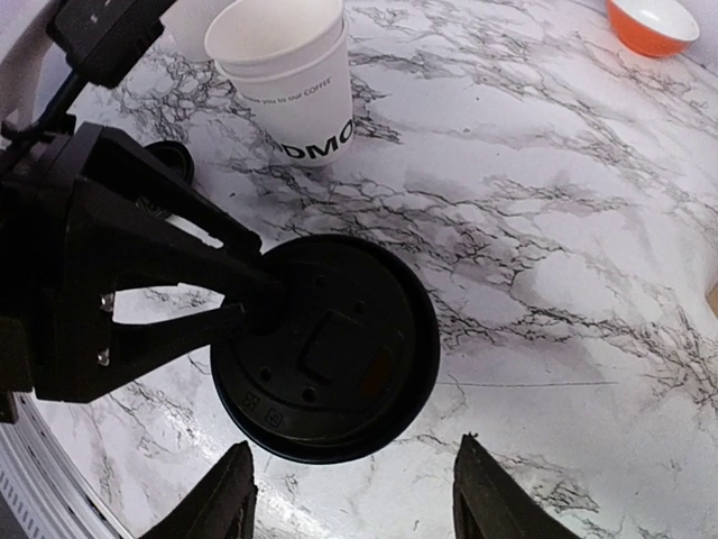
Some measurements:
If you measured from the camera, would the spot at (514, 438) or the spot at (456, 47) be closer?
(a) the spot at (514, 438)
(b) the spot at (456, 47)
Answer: a
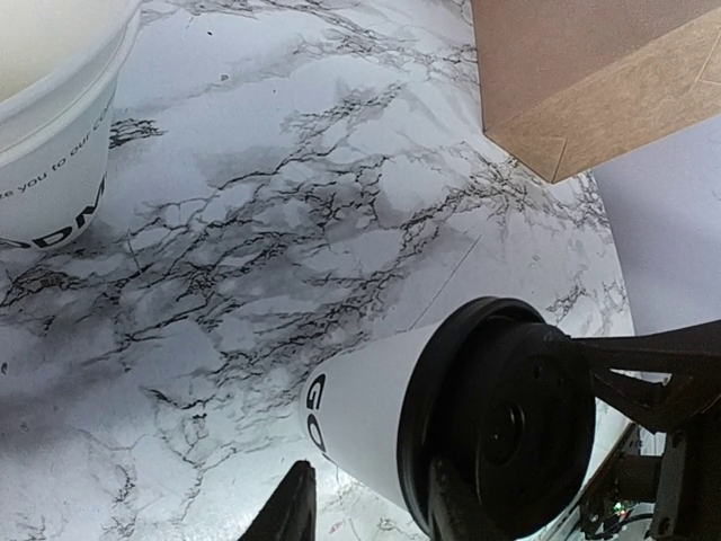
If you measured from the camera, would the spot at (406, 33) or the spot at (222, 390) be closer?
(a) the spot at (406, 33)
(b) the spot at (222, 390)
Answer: b
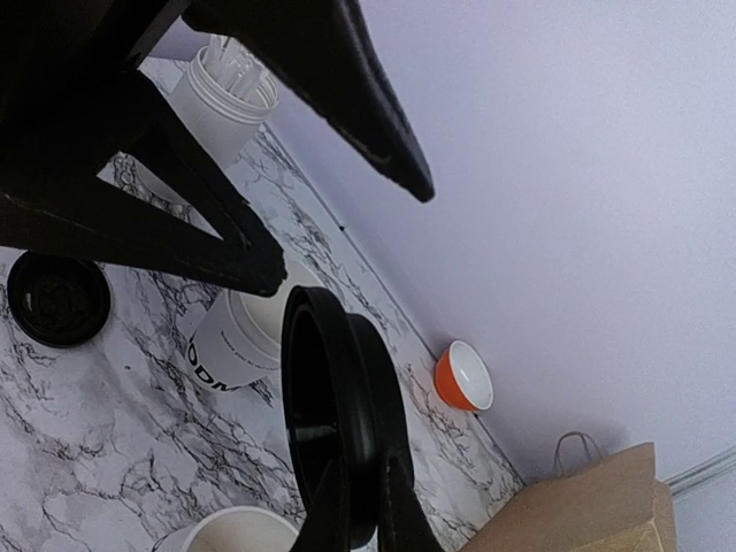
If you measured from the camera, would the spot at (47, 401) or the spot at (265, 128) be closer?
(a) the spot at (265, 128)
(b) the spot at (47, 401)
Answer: b
